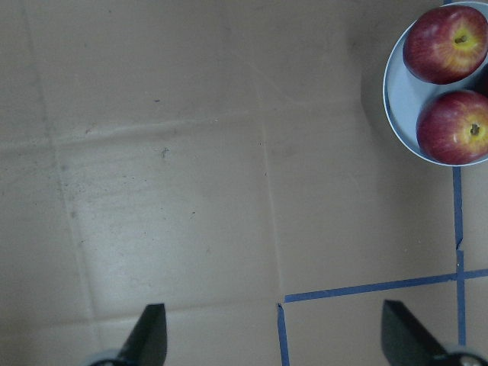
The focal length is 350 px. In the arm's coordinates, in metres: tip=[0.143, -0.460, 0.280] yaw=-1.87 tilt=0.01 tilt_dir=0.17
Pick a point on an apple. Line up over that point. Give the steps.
Apple: at (453, 120)
Going straight down, the gripper lands at: (257, 210)
Offset right in the image ~ 0.202 m
Offset up in the image ~ 0.101 m
Image right, in the arm's axes = (cos(yaw), sin(yaw)) = (cos(-1.87), sin(-1.87)) = (-0.295, -0.956)
Image up, in the arm's axes = (-sin(yaw), cos(yaw)) = (0.956, -0.295)
Move = offset right * image right + offset up * image up = 0.202 * (-0.295, -0.956) + 0.101 * (0.956, -0.295) = (0.037, -0.223) m
New position = tip + move = (0.143, -0.460) + (0.037, -0.223) = (0.180, -0.683) m
Length of the move = sqrt(0.037**2 + (-0.223)**2) = 0.226 m
Lined up before moving (within 0.02 m)? 0.226 >= 0.02, so no
